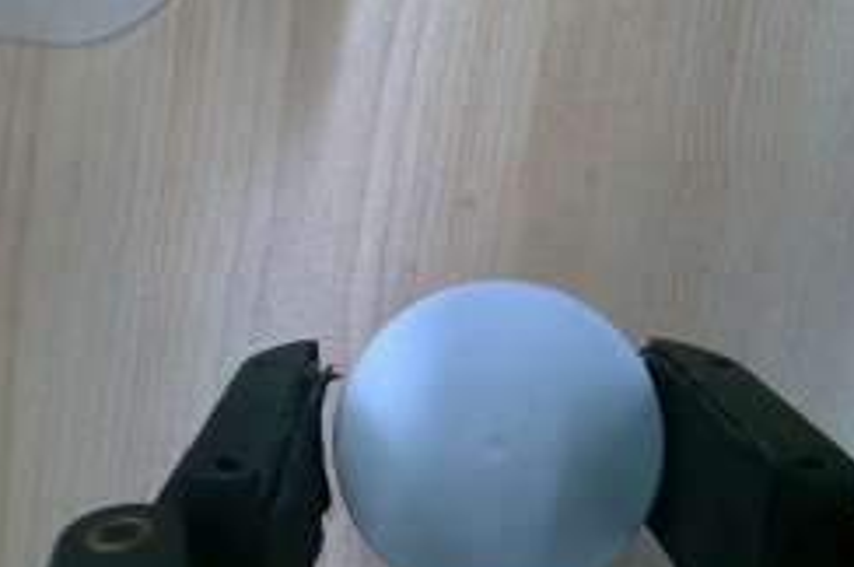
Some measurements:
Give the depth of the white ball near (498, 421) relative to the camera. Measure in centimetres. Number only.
8.8
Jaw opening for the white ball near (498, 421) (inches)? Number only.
1.5
